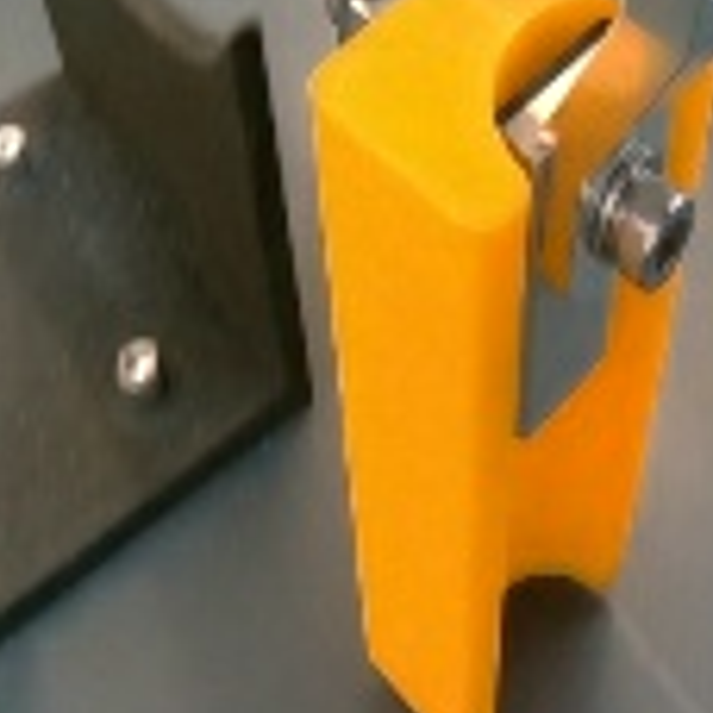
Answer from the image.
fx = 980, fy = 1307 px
Does the spot at (353, 9) lie farther from the camera than the spot at (284, 709)? Answer yes or no.
=> no
What is the distance between the camera and the spot at (422, 465)? Report lengths in centimeters. A rough figure will do.
=> 14
How far does the camera sit from the spot at (265, 203)? Report lengths in centimeters. A rough figure will do.
=> 20
What's the z-distance of the spot at (566, 234) from the camera? Report lengths in centimeters. A rough figure will do.
=> 12
